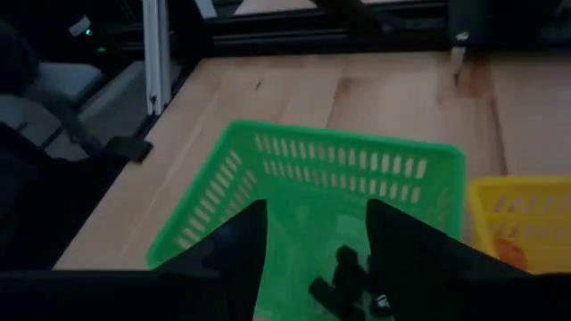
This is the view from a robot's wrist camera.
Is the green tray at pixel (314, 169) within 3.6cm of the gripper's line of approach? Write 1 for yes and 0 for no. 1
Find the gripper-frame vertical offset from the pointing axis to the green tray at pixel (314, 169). 2.3cm down
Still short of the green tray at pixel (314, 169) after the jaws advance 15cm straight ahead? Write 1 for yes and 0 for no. 0
